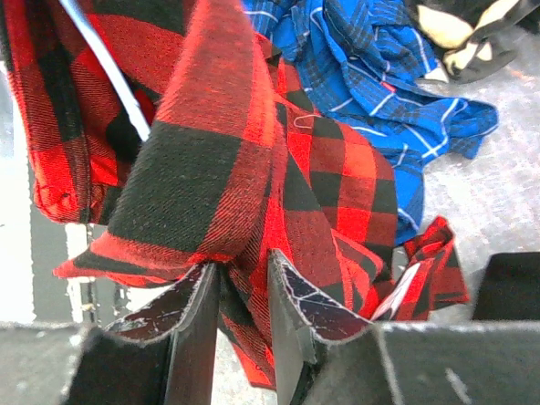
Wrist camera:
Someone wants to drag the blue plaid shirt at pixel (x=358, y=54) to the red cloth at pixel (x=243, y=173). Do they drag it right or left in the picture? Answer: left
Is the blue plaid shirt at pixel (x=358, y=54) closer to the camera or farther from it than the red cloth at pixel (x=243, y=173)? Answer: farther
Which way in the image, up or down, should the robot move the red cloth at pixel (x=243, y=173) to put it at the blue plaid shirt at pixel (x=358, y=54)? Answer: up
